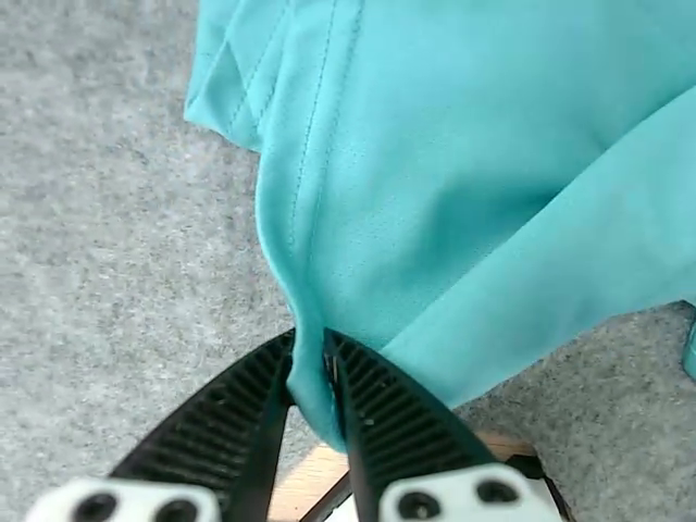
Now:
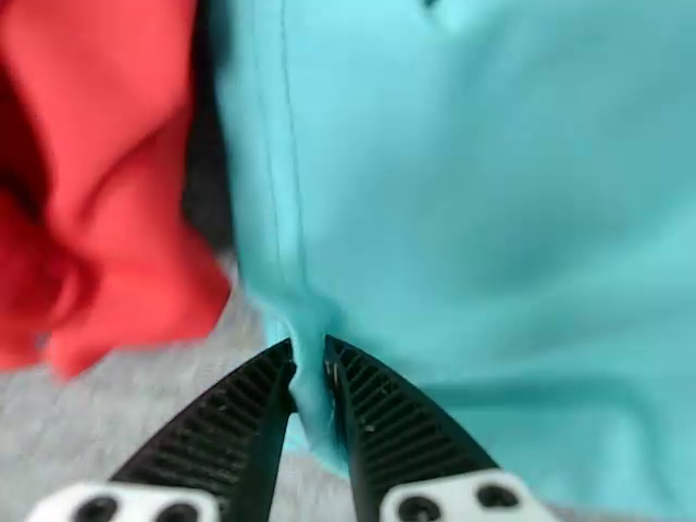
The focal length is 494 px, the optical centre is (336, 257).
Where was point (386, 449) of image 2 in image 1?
on the gripper
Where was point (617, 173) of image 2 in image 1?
out of view
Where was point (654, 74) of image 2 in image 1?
out of view
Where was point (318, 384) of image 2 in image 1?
moved
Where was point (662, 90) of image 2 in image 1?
out of view
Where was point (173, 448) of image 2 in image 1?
on the gripper
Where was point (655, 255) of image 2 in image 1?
out of view
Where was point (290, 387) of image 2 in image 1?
moved
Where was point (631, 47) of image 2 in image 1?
out of view
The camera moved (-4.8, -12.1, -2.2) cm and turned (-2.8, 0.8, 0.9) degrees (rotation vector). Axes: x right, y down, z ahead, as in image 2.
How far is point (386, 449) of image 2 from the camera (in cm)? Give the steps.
Match in image 1: it moves with the camera, so can't triangulate
Depth by eye ≈ 8.7 cm
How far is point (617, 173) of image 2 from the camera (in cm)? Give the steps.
Match in image 1: out of view, so can't triangulate
Depth by eye ≈ 12.2 cm
